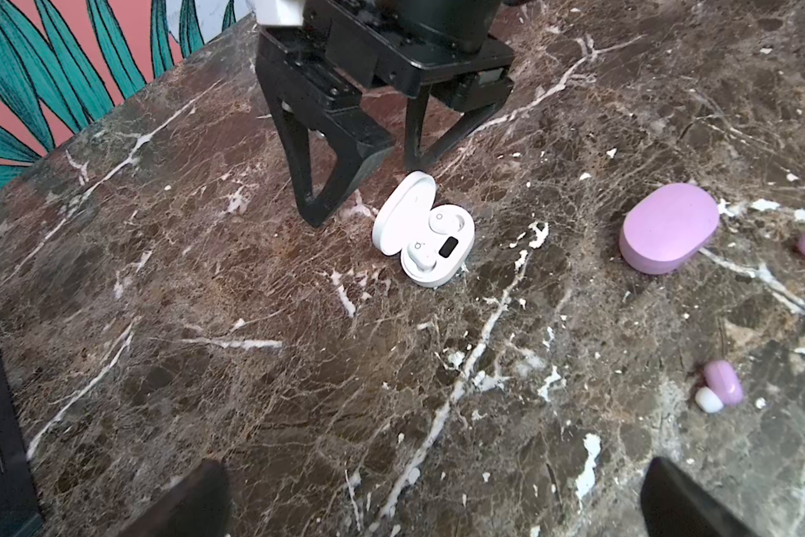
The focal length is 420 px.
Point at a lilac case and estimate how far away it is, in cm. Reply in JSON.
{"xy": [670, 223], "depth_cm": 25.6}
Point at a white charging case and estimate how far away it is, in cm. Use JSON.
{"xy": [436, 230], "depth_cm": 29.1}
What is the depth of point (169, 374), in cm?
31.0
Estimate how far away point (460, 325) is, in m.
0.28
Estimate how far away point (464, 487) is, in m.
0.24
